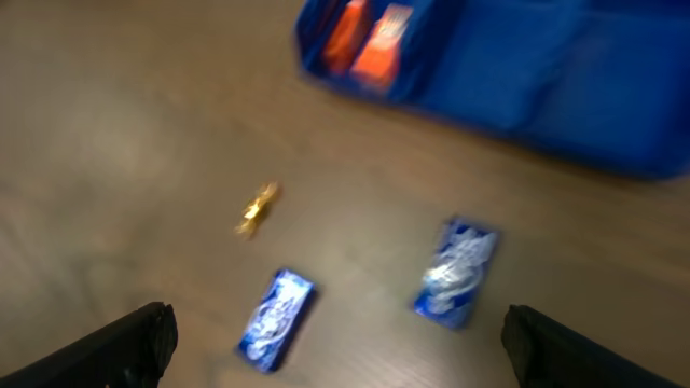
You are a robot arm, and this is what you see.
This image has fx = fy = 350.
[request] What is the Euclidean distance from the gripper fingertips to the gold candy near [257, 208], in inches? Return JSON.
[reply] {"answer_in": 9.9}
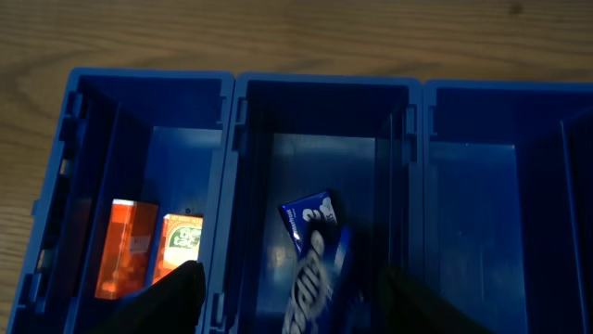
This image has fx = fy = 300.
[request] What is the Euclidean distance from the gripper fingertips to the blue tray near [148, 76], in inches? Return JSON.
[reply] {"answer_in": 5.6}
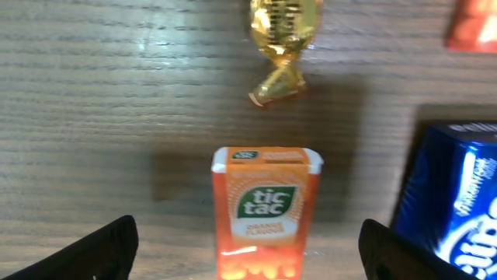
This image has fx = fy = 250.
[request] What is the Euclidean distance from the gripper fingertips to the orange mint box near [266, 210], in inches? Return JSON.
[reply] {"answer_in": 0.5}
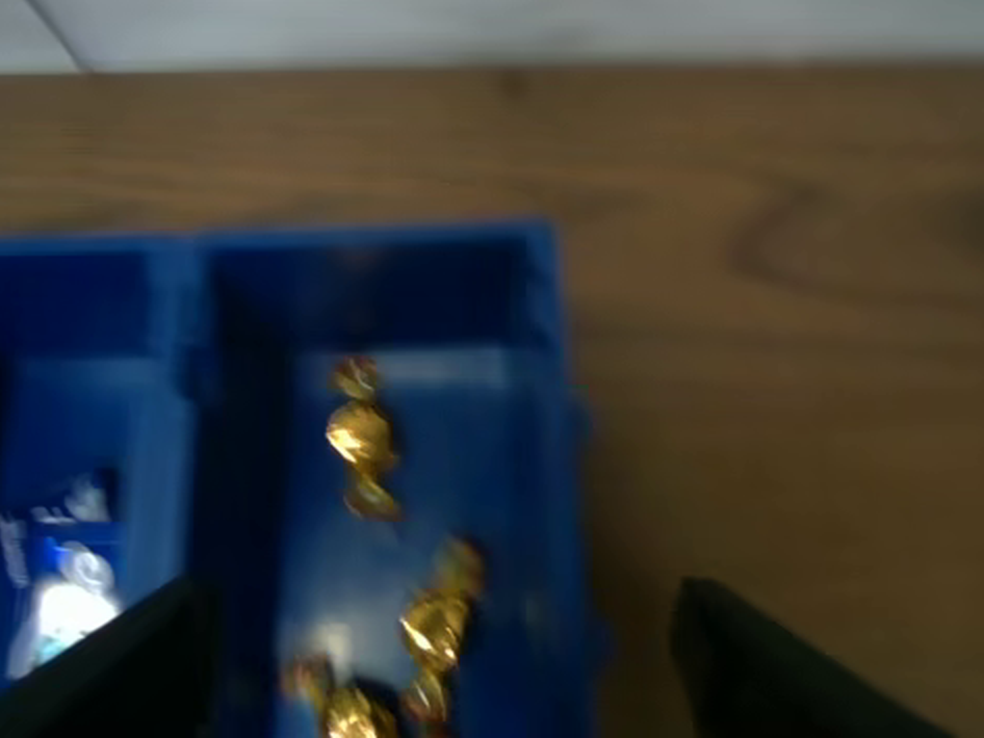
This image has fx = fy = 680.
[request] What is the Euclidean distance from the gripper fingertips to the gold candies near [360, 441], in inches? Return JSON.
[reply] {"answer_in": 5.5}
